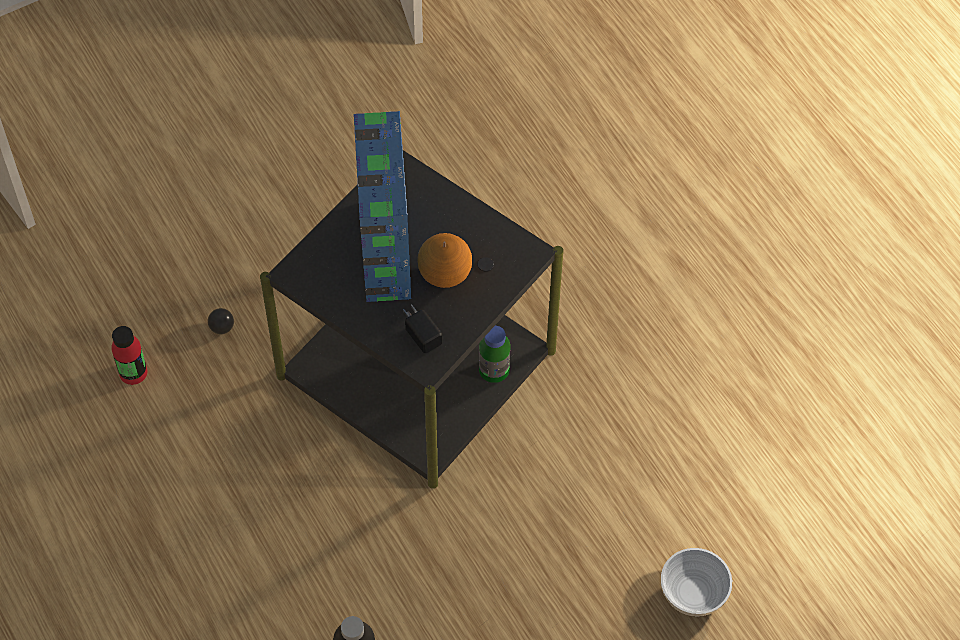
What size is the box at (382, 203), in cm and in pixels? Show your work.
Actual size ≈ 25.9 cm
Edges: (377, 113), (388, 300)
Size in pixels = √((388 - 377)² + (300 - 113)²) = 187 px
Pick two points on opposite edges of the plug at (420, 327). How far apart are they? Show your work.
Actual size ≈ 6.0 cm
Edges: (409, 312), (436, 347)
Size in pixels = √((436 - 409)² + (347 - 312)²) = 44 px
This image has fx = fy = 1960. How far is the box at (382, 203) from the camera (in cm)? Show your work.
Depth = focal length · actual size / size in pixels = 1960 · 25.9 / 187 = 271.5 cm
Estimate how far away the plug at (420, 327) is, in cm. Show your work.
Depth = focal length · actual size / size in pixels = 1960 · 6.0 / 44 = 267.3 cm
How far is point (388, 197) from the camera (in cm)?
252.3
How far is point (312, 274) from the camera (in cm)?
270.4
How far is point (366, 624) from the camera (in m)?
2.623
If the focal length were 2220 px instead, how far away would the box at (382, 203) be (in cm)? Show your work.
Depth = focal length · actual size / size in pixels = 2220 · 25.9 / 187 = 307.5 cm
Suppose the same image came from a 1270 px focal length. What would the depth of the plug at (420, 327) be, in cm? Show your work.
Depth = focal length · actual size / size in pixels = 1270 · 6.0 / 44 = 173.2 cm
